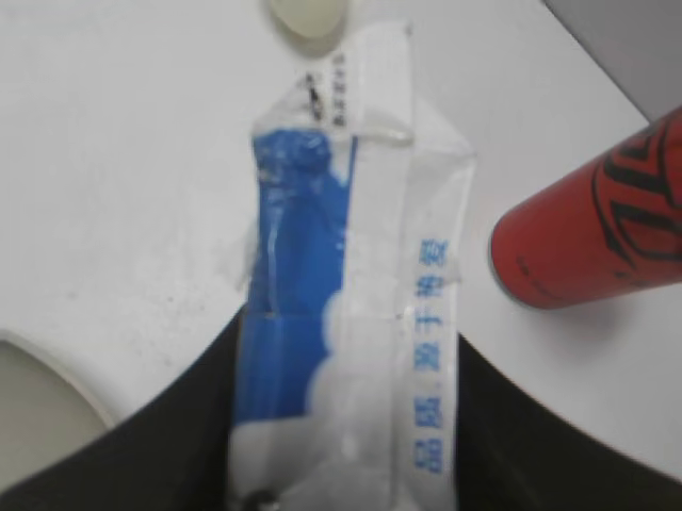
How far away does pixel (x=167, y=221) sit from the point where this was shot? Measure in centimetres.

~24.0 cm.

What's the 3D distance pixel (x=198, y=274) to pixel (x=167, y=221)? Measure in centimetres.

~2.9 cm.

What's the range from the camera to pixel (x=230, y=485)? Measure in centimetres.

~7.4 cm.

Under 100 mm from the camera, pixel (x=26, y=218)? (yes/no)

No.

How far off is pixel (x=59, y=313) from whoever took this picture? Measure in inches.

~8.8 in.

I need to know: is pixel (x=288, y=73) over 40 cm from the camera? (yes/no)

No.

